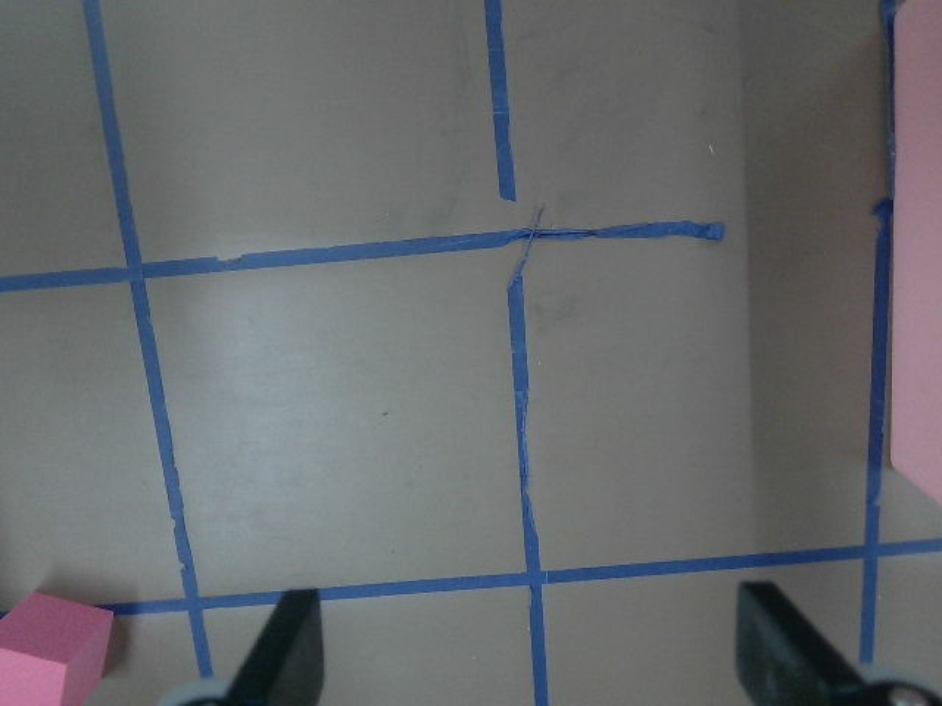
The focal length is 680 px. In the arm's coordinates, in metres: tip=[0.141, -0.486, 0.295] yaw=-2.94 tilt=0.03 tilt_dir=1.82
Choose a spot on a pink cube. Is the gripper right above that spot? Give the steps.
Pink cube: pixel (53, 639)
Where the gripper would land: (494, 383)
Gap right in the image ≈ -0.295 m
Gap up in the image ≈ -0.159 m
Image right, in the arm's axes = (cos(yaw), sin(yaw)) = (cos(-2.94), sin(-2.94)) = (-0.980, -0.200)
Image up, in the arm's axes = (-sin(yaw), cos(yaw)) = (0.200, -0.980)
Move = gap right × image right + gap up × image up = -0.295 × (-0.980, -0.200) + (-0.159) × (0.200, -0.980) = (0.257, 0.215) m
New position = tip + move = (0.141, -0.486) + (0.257, 0.215) = (0.398, -0.271) m
Distance to move = √(0.257² + 0.215²) = 0.335 m
Lined up (within 0.02 m)? 0.335 ≥ 0.02, so no
